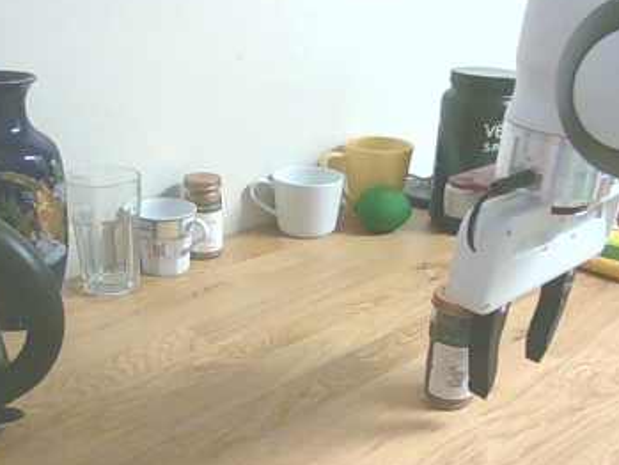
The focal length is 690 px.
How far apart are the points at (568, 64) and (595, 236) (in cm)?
24.8
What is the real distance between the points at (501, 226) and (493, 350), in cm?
12.3
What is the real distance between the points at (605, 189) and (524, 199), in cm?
6.4
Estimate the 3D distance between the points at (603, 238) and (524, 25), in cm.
21.6
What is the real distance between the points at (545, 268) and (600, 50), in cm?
21.9
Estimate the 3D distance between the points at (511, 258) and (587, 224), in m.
0.11
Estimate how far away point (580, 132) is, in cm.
38.5
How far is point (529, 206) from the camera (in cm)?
49.7
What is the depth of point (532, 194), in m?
0.52
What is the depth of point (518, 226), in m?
0.49
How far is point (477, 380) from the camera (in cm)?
59.0
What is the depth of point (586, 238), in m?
0.58
